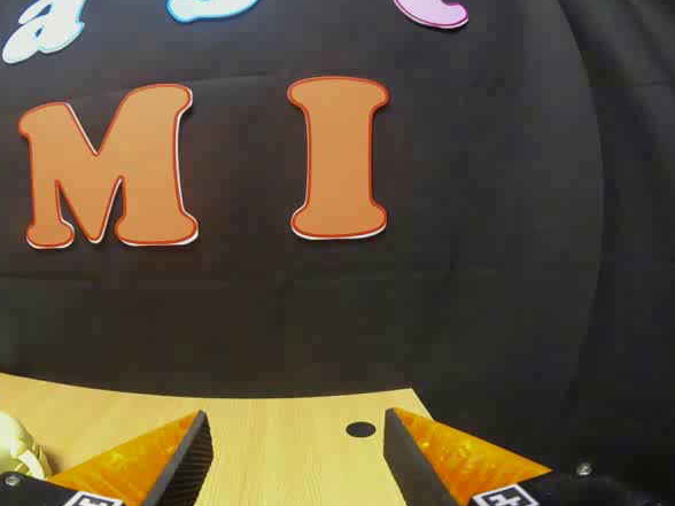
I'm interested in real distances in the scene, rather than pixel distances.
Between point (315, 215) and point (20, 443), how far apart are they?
2.092ft

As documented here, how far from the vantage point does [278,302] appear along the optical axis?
667 mm

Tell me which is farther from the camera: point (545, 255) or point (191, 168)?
point (545, 255)

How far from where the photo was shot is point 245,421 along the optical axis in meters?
0.62

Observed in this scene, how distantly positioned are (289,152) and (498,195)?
40.9cm

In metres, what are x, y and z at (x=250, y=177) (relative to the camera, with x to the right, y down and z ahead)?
(-0.142, -0.144, 0.594)

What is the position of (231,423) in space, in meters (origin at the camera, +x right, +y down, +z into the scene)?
(-0.189, 0.367, 0.609)

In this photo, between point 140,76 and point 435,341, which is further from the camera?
point 435,341

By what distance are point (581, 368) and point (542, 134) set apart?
0.54 m

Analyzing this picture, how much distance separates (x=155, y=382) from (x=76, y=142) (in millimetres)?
580

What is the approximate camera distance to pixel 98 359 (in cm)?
64.7

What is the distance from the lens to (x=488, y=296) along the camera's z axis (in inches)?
28.81

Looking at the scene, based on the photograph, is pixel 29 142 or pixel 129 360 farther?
pixel 129 360

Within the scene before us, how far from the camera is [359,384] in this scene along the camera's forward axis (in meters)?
0.75

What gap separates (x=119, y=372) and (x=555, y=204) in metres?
0.97

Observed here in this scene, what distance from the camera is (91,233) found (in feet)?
1.87

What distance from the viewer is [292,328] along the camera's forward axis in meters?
0.69

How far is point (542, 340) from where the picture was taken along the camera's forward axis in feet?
2.19

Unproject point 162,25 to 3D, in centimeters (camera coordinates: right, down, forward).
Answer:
(-29.3, -46.7, 48.9)

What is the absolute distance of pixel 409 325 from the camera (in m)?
0.72

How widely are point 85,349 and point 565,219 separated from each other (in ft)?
3.35
